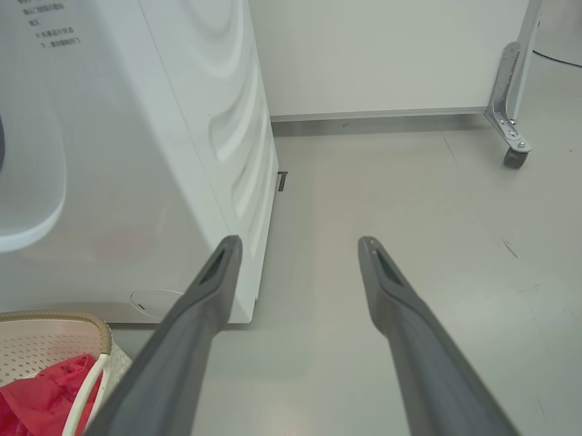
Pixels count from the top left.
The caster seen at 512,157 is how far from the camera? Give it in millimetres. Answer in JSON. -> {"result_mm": 664}
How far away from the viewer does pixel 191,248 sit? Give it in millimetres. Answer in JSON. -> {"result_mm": 318}
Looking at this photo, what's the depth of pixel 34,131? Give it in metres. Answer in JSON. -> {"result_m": 0.240}
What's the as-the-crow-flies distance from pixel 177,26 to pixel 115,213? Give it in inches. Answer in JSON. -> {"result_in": 7.0}
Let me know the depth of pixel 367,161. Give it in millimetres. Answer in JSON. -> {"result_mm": 759}
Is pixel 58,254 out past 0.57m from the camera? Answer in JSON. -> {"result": false}
